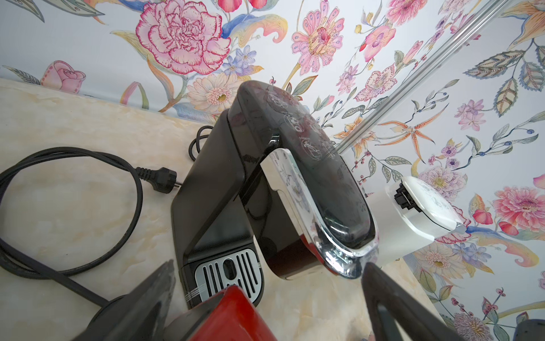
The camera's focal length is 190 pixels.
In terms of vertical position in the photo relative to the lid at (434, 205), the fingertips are further down.
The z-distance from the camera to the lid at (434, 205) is 34.1 centimeters.
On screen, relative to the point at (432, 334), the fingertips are higher.
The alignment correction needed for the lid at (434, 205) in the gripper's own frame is 29.4 centimeters to the right and 12.4 centimeters down.
